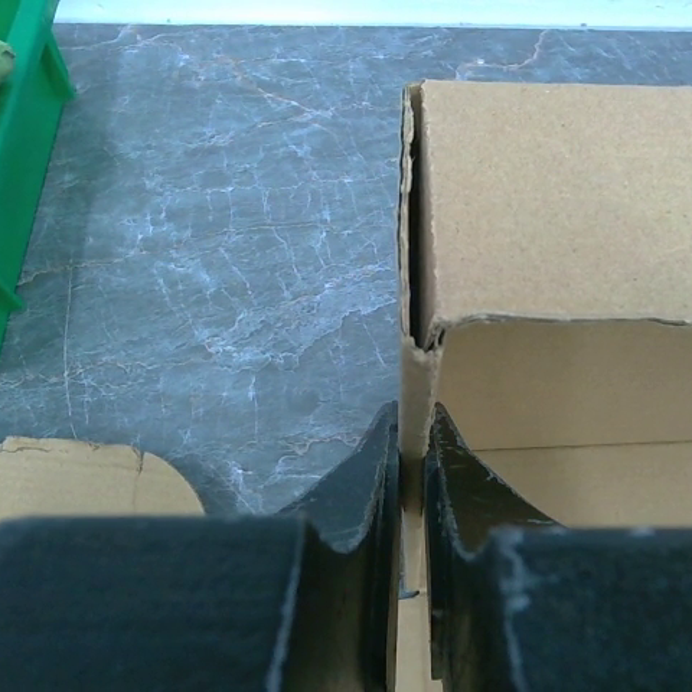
Give me the side offset to the box at [639, 280], measured from the fingertips. In mm, please. Number only. Positive means right.
+35
Is the cardboard at [25, 476] right of the gripper or left of it?
left
Determine if the end effector, advanced 60 mm along its pointing direction, would still be short of the green tray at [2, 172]. Write 1 for yes and 0 for no.
1
What's the sideways correction so the jaws line up with the green tray? In mm, please. Number only. Count right as positive.
-181
Ignoring left-right and up-down, how far ahead of the fingers along the tool axis is the cardboard at [25, 476]? In mm, please. Number only.
19
